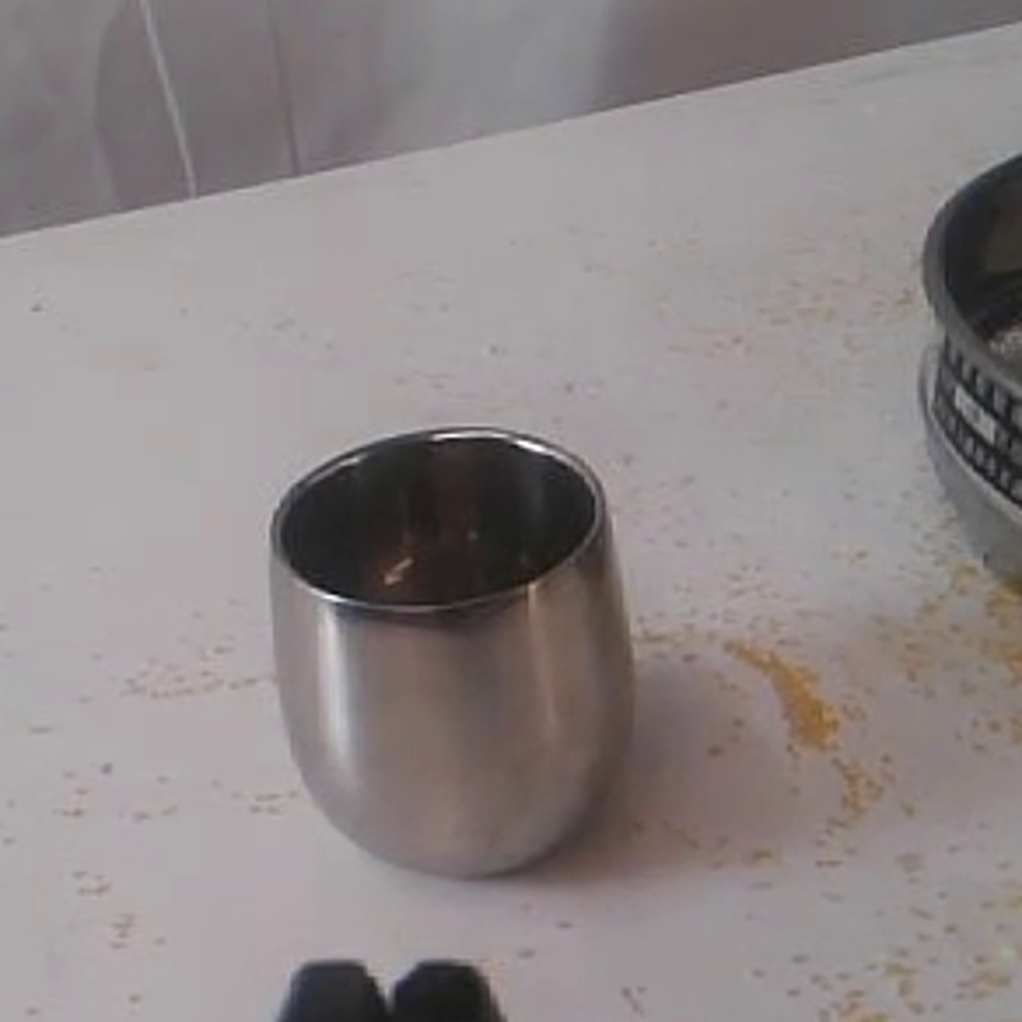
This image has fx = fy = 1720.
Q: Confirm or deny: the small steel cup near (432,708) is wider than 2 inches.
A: Yep.
